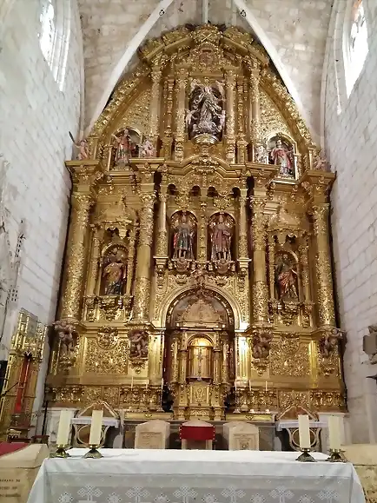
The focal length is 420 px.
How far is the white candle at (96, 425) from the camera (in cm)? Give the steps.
Opposite edges: (98, 409), (94, 446)
Actual size: about 31.4 cm
Size in the image = sqrt((98 - 94)^2 + (446 - 409)^2) = 37 px
Distance from the camera = focal length * actual size / size in the image = 420 * 31.4 / 37 = 356.4 cm
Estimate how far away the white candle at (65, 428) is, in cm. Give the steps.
Opposite edges: (67, 408), (60, 446)
Actual size: about 31.2 cm
Size in the image = sqrt((67 - 60)^2 + (446 - 408)^2) = 39 px
Distance from the camera = focal length * actual size / size in the image = 420 * 31.2 / 39 = 336.0 cm
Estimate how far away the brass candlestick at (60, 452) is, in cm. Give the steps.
Opposite edges: (49, 454), (69, 454)
Actual size: about 15.4 cm
Size in the image = 69 - 49 = 20 px
Distance from the camera = focal length * actual size / size in the image = 420 * 15.4 / 20 = 323.4 cm
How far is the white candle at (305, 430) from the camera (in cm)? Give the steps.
Opposite edges: (303, 414), (304, 449)
Actual size: about 29.0 cm
Size in the image = sqrt((304 - 303)^2 + (449 - 414)^2) = 35 px
Distance from the camera = focal length * actual size / size in the image = 420 * 29.0 / 35 = 348.0 cm
